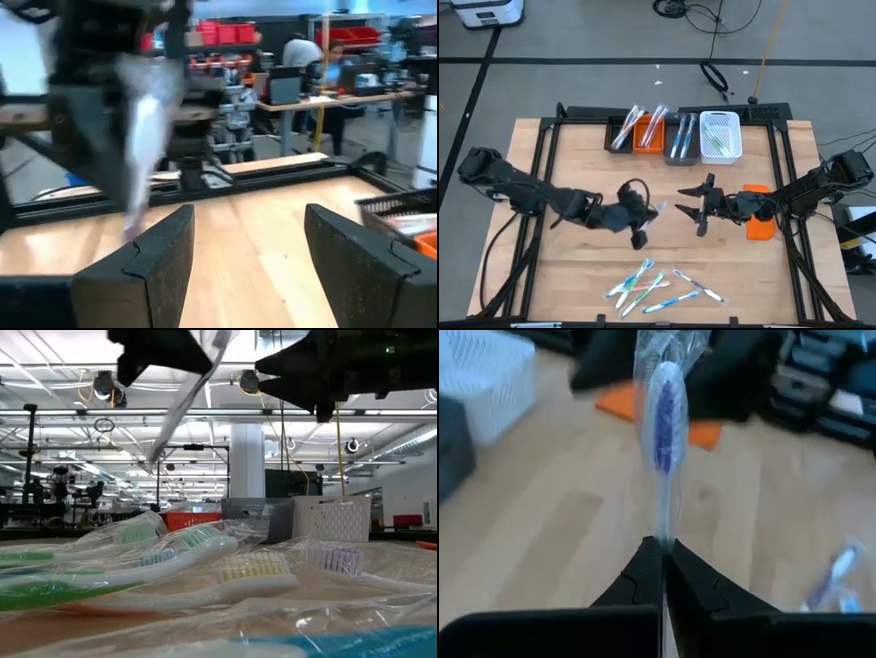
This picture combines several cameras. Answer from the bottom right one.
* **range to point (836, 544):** 38 cm
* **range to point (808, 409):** 18 cm
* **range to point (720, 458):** 45 cm
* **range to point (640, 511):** 36 cm
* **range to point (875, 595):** 35 cm
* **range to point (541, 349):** 55 cm
